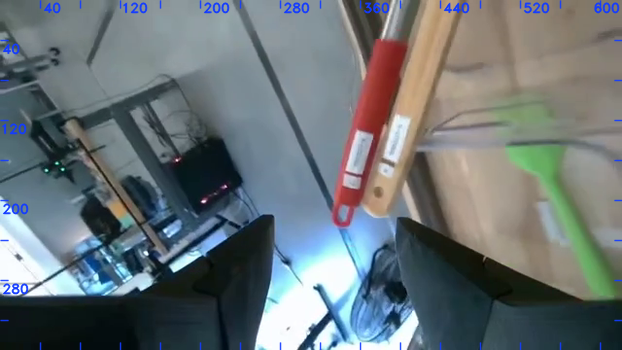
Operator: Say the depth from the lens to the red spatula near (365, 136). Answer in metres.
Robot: 0.21
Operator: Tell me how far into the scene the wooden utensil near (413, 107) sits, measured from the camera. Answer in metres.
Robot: 0.19
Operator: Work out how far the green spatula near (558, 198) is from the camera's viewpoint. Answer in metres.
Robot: 0.26
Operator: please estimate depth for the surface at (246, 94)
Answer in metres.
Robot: 2.09
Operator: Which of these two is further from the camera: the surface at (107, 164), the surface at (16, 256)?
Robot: surface at (16, 256)
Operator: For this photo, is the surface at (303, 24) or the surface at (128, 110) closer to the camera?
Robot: surface at (303, 24)
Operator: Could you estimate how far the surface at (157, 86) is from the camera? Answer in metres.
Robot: 2.71
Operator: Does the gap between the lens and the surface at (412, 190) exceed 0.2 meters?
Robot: Yep.
